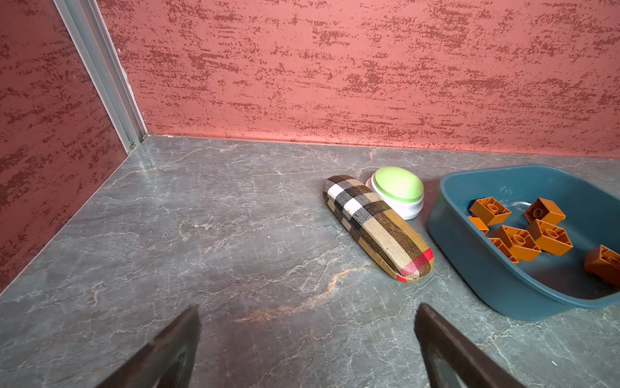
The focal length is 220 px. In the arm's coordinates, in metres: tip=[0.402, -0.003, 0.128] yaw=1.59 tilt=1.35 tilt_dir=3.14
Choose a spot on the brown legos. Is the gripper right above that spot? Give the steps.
Brown legos: pixel (518, 237)
Going straight down, the gripper lands: below the picture
Gap right in the picture ≈ 0.281 m
Gap up in the picture ≈ 0.136 m
Picture right, in the arm's axes = (cos(yaw), sin(yaw)) = (cos(1.59), sin(1.59)) = (-0.019, 1.000)
Picture up, in the arm's axes = (-sin(yaw), cos(yaw)) = (-1.000, -0.019)
Move = gap right × picture right + gap up × picture up = 0.281 × (-0.019, 1.000) + 0.136 × (-1.000, -0.019) = (-0.141, 0.278) m
Target = tip + move = (0.402, -0.003) + (-0.141, 0.278) = (0.261, 0.275) m
Length of the move = √((-0.141)² + 0.278²) = 0.312 m
Lined up (within 0.02 m)? 0.312 ≥ 0.02, so no
